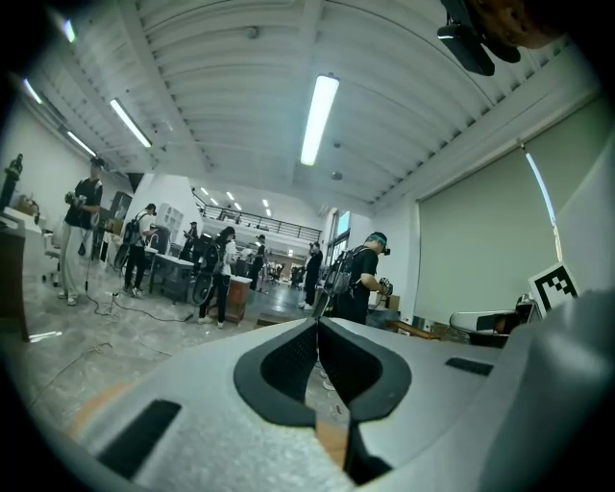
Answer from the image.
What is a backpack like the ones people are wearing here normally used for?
Carrying things on your back
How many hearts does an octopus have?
An octopus has three hearts.
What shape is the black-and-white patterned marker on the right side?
The marker is square.
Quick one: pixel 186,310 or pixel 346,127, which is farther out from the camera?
That would be pixel 186,310.
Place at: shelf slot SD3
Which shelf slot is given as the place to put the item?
The item should go in shelf slot SD3.
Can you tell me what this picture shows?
A fisheye view past a gripper's dark jaws shows a bright indoor space where several people, some wearing backpacks, are standing near tables.
